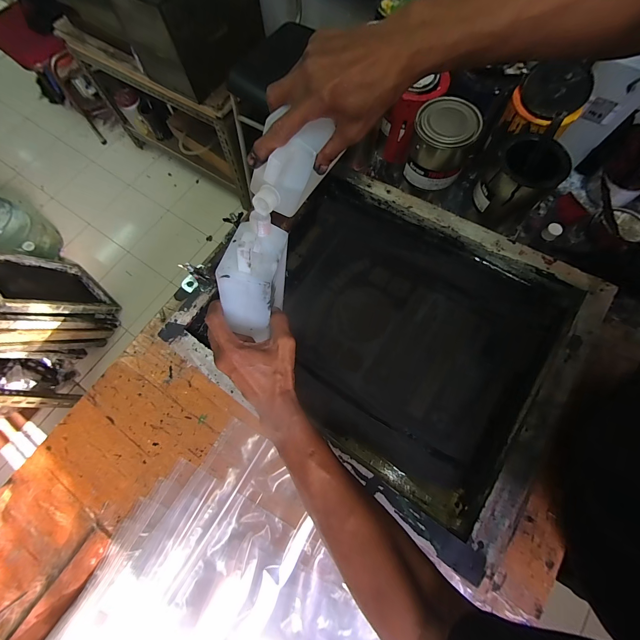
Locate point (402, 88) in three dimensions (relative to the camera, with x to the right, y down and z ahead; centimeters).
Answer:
(7.3, -20.5, 26.4)

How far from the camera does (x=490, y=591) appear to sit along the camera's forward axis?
1.352ft

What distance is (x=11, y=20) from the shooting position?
49.29 inches

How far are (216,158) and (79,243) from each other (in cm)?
88.6

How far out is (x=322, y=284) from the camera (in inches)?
21.81

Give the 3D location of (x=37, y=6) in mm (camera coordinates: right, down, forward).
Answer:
(-1182, -1313, 1249)

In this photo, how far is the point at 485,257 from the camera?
51.3cm

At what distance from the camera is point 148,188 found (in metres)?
1.533

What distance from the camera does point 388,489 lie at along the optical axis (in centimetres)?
39.5

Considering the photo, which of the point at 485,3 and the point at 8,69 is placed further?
the point at 8,69

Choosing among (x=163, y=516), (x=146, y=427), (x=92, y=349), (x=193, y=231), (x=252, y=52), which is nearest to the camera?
(x=163, y=516)

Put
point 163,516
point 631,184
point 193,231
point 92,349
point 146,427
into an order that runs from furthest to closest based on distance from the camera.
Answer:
point 193,231
point 92,349
point 631,184
point 146,427
point 163,516

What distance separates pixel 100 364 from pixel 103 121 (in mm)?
1296

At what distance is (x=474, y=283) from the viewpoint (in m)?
0.517

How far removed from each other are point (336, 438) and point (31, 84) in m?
2.465

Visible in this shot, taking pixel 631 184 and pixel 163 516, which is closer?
pixel 163 516

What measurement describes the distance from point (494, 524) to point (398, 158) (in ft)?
2.098

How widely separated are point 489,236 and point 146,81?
1.283 metres

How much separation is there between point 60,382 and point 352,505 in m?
1.453

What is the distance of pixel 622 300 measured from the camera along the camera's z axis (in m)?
0.533

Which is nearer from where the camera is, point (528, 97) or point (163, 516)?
point (163, 516)

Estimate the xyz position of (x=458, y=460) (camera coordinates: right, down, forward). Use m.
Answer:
(0.200, 0.204, 0.431)

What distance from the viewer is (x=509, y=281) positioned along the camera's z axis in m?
0.498
